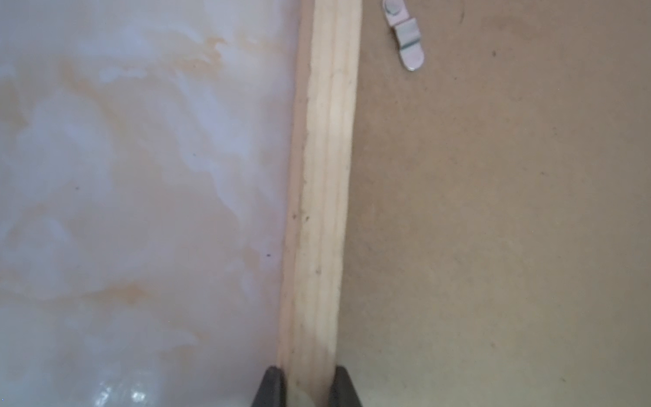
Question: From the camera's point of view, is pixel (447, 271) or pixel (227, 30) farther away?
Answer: pixel (447, 271)

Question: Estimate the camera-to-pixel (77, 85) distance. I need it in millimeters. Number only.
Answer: 76

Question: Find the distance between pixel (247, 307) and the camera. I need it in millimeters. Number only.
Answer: 93

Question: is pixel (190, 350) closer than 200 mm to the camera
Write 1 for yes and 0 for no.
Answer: 1

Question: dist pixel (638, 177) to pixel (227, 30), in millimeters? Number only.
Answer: 173

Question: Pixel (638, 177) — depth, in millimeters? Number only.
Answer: 135

